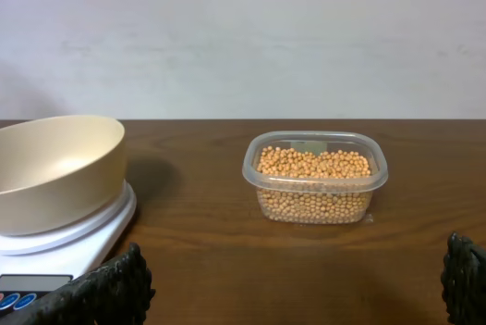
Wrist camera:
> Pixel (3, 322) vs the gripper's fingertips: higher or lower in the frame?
Lower
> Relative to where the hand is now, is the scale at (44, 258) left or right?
Left
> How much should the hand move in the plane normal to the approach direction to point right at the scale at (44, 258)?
Left by 234 mm, down by 128 mm
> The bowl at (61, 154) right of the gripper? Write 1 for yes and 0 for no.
0
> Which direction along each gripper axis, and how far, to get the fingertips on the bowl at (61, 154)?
Left by 288 mm, down by 72 mm, forward by 271 mm
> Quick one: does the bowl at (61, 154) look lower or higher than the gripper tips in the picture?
Higher
